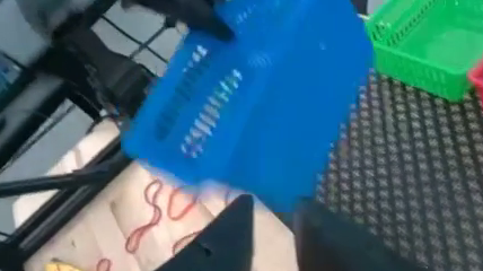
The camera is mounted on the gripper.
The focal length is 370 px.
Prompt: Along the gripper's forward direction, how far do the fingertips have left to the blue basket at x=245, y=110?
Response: Around 7.6 centimetres forward.

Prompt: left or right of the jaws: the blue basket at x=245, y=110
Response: Left, no doubt.

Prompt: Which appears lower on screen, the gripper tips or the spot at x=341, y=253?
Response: In the picture, the spot at x=341, y=253 appears lower than the gripper tips.

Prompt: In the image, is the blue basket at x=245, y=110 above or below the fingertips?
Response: In the image, the blue basket at x=245, y=110 is above the fingertips.

